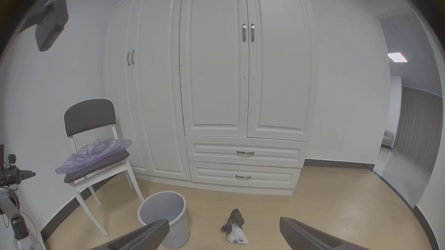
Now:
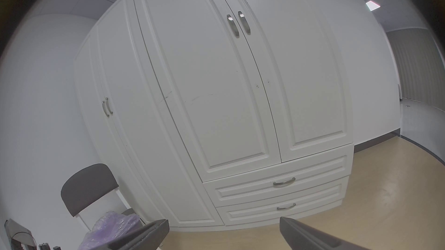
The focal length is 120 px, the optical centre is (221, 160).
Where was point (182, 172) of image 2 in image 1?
[172, 123]
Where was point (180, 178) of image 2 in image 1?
[170, 128]
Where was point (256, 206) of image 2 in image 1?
[220, 169]
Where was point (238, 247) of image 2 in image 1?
[196, 200]
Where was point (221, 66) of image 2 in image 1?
[225, 57]
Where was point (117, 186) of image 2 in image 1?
[114, 122]
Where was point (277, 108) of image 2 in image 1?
[253, 96]
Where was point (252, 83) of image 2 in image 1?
[241, 74]
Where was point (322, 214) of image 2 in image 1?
[272, 197]
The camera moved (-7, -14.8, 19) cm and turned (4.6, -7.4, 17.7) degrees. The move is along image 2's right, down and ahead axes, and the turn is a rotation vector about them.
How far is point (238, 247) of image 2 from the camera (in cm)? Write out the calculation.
In image 1: (196, 200)
Lens distortion: too large to triangulate
Depth by eye ≈ 64.5 cm
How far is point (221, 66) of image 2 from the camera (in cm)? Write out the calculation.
In image 1: (225, 57)
Lens distortion: too large to triangulate
Depth by eye ≈ 38.1 cm
